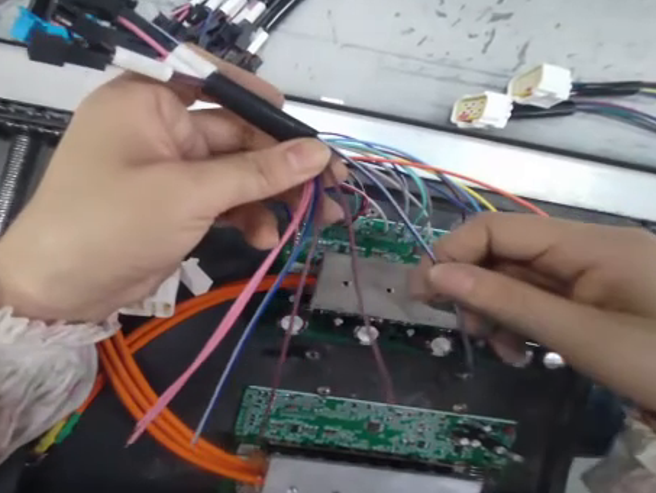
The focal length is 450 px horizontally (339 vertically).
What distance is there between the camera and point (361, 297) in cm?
22.8

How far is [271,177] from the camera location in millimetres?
147

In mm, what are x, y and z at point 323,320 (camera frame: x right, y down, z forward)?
(-4, 56, 252)

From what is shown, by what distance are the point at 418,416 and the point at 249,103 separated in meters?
0.233

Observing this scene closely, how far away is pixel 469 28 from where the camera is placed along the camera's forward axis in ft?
1.006

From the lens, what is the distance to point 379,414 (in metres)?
0.256

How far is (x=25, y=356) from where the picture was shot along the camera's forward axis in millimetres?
128

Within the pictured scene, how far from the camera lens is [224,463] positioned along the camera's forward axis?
21.2cm

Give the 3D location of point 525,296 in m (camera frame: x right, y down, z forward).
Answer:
(0.062, 0.023, 0.157)

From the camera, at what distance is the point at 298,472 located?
8.33 inches

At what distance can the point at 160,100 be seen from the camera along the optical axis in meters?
0.140

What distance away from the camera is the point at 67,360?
145 mm

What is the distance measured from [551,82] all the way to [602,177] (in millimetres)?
80

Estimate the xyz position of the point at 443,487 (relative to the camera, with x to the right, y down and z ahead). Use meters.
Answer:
(0.058, 0.164, 0.230)
